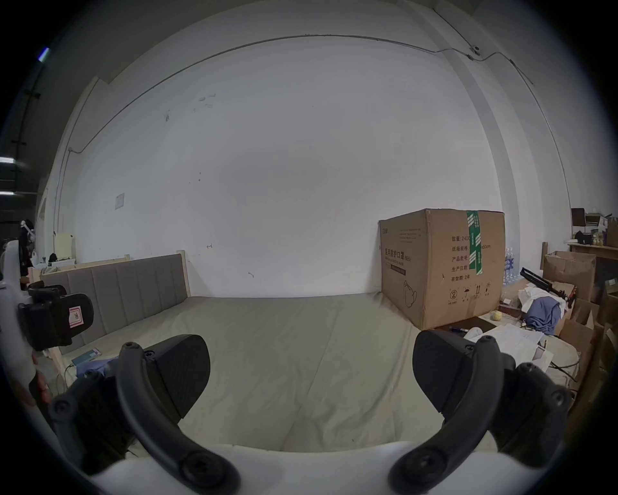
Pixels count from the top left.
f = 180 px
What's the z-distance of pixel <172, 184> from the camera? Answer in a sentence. The depth of pixel <172, 184> is 1.270 m.
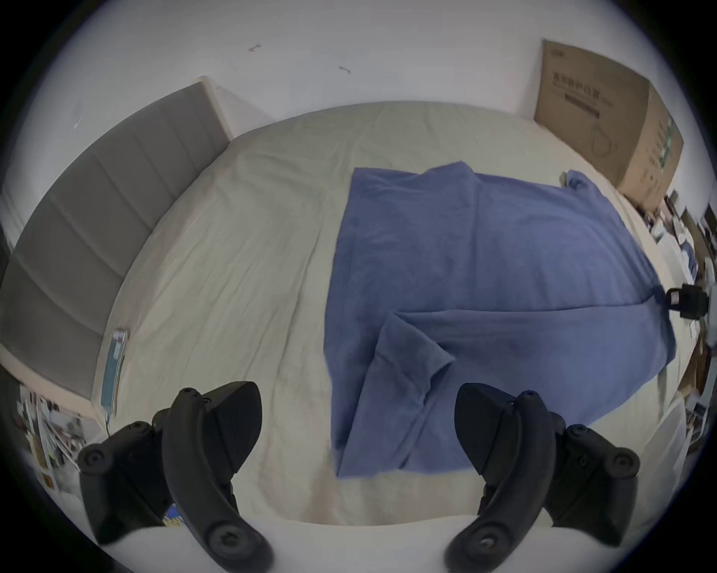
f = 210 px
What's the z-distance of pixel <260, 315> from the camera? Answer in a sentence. The depth of pixel <260, 315> is 0.206 m.
